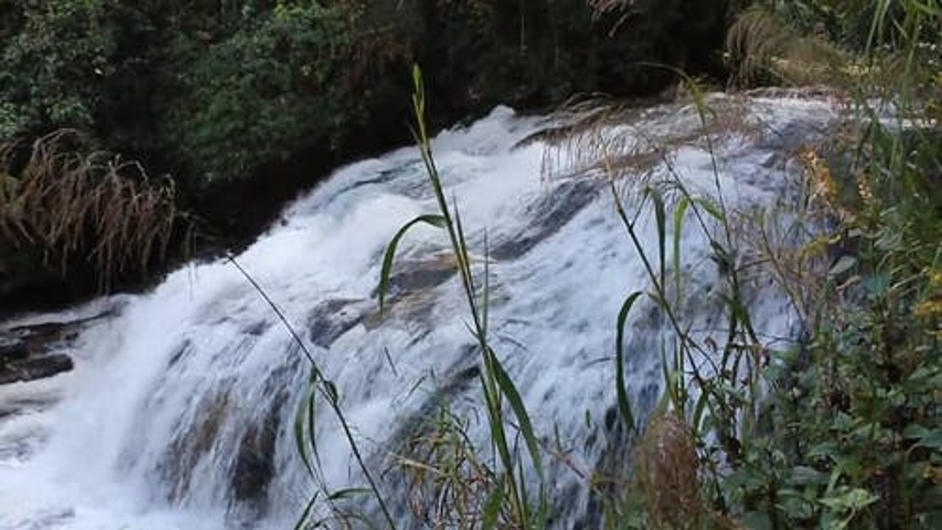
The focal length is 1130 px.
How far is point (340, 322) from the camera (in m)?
5.000
